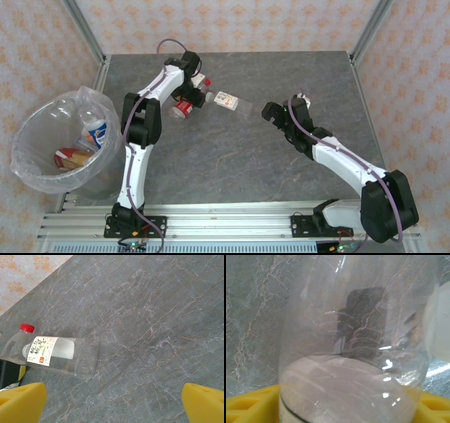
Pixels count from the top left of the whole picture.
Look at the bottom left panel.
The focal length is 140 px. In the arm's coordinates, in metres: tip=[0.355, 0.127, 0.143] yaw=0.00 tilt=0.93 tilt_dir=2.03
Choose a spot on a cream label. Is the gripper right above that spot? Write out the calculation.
Cream label: at (41, 350)
Where the gripper would land: (158, 388)
Offset right in the image ≈ -0.209 m
Offset up in the image ≈ 0.072 m
Image right, in the arm's axes = (cos(yaw), sin(yaw)) = (cos(0.00), sin(0.00)) = (1.000, 0.000)
Image up, in the arm's axes = (-sin(yaw), cos(yaw)) = (0.000, 1.000)
Move = offset right × image right + offset up × image up = -0.209 × (1.000, 0.000) + 0.072 × (0.000, 1.000) = (-0.209, 0.072) m
Target = tip + move = (0.355, 0.127) + (-0.209, 0.072) = (0.146, 0.199) m
Distance to move = √((-0.209)² + 0.072²) = 0.221 m
Lined up (within 0.02 m)? 0.221 ≥ 0.02, so no
